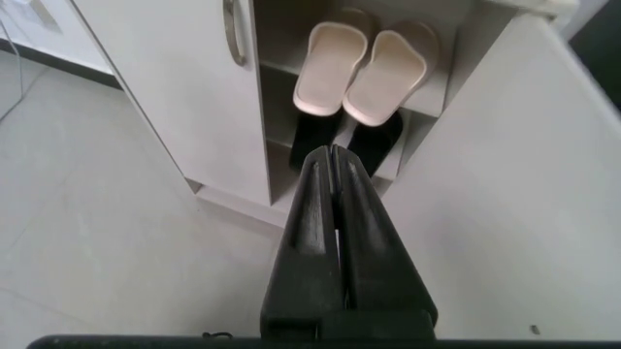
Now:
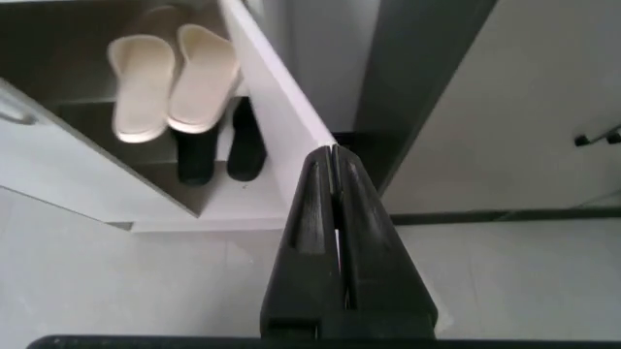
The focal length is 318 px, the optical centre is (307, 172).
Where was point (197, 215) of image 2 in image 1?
[271, 203]
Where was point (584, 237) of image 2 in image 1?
out of view
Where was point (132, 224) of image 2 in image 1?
[201, 187]
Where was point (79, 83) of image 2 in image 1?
[263, 47]
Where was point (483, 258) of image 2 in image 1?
out of view
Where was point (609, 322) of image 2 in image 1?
out of view
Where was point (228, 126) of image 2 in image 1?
[348, 132]
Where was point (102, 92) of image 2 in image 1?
[285, 61]
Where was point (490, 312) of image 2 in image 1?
out of view
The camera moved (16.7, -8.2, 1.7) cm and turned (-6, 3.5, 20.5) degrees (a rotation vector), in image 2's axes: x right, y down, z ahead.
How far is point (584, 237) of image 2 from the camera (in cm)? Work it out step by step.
Same point in image 1: out of view, so can't triangulate
Estimated depth ~ 99.0 cm
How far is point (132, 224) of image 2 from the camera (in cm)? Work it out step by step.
Same point in image 1: (201, 187)
Lens distortion: small
Corrected for the turn = (201, 187) rotated by (6, -3.5, -20.5) degrees = (186, 195)
Disparity in x = 186 - 132 = 54 px
Pixels from centre = 186 - 307 = -121 px
Depth = (focal length * move right - pixels from centre * move ahead) / disparity = (318 * 16.7 - (-121) * 1.7) / 54 = (5310.6 - (-205.7)) / 54 = 5516.3 / 54 = 102.2 cm
